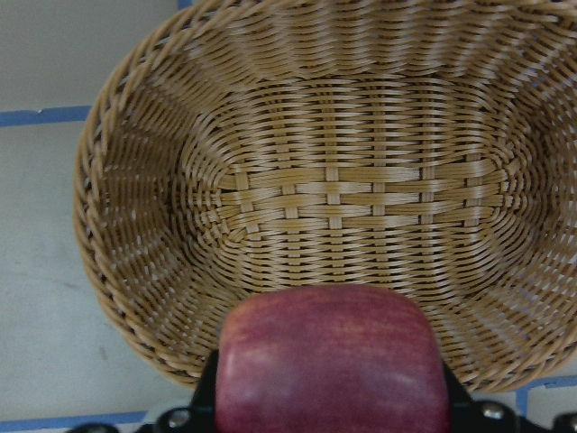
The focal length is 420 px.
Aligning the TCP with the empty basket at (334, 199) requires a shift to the right.
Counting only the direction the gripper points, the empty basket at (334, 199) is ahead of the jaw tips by 0.136 m.
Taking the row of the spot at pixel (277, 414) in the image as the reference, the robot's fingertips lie above it.
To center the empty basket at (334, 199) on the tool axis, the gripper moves 0.018 m right and 0.055 m up.
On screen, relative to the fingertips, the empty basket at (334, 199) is higher.
